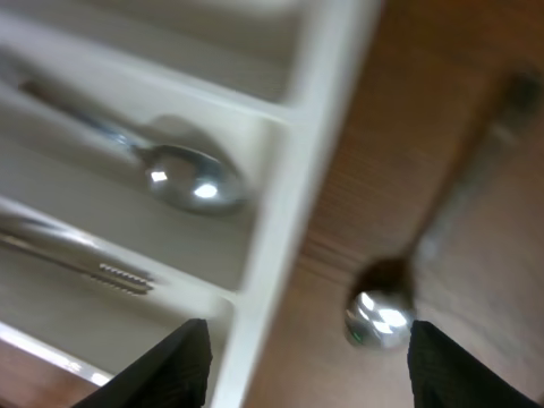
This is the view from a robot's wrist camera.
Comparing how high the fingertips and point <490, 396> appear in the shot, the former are higher.
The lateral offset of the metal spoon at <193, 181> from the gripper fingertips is 71 mm left.
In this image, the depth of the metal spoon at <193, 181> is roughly 231 mm.
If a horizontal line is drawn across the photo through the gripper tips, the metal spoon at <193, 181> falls above it.
